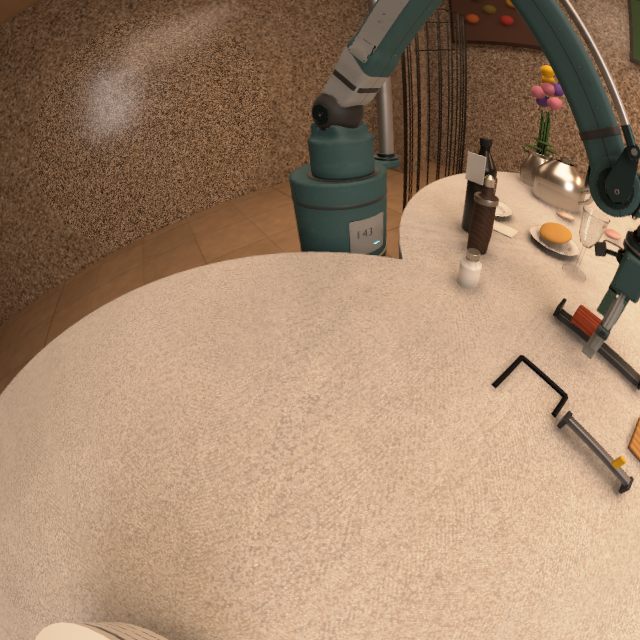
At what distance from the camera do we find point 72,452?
400mm

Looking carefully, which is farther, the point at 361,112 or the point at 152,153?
the point at 152,153

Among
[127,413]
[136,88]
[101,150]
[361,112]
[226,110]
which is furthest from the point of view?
[226,110]

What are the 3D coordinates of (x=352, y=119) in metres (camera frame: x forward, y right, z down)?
(0.610, 0.081, -0.501)

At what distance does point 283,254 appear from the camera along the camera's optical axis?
80.0 cm

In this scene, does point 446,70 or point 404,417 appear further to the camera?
point 446,70

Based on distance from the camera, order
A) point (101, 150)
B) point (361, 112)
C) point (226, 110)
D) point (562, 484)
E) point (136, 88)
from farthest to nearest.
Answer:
1. point (226, 110)
2. point (101, 150)
3. point (136, 88)
4. point (361, 112)
5. point (562, 484)

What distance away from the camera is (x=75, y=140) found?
1.93m

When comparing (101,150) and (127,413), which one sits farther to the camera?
(101,150)

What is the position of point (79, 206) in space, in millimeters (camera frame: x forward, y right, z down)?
(2380, -2764, -1304)

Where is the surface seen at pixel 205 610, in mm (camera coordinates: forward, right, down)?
(229, -152, 386)

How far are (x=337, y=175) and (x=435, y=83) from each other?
13.614 ft

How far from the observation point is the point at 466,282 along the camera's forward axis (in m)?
0.60

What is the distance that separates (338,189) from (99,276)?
121.80 inches

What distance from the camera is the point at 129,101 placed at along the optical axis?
2.04m

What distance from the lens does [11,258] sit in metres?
2.08

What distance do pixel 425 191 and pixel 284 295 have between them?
0.80 metres

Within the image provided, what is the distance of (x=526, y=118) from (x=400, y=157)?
179.6cm

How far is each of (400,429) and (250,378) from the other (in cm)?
27.2

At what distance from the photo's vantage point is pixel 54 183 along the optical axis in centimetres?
204.0

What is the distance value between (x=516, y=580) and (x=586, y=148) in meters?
0.64

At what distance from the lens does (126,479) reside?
0.37 meters

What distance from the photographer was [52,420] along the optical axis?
45.3 centimetres
